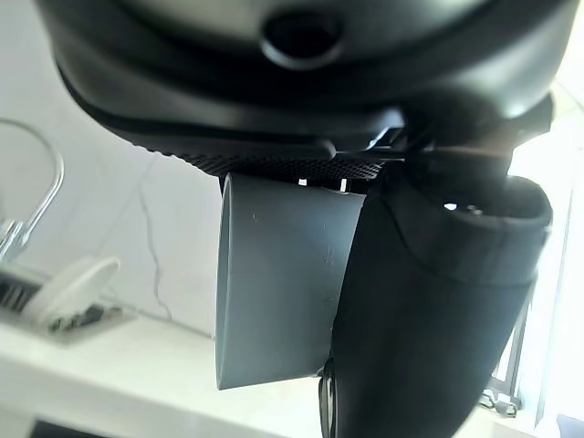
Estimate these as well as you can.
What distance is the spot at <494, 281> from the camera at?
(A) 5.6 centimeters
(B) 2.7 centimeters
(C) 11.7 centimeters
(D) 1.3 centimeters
(A)
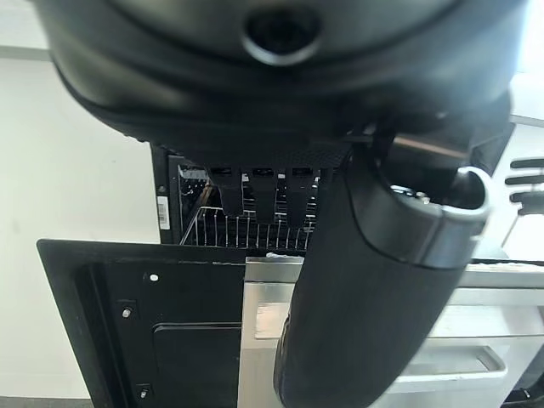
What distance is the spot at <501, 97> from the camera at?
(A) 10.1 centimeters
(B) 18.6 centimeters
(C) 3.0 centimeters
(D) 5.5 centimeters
(D)
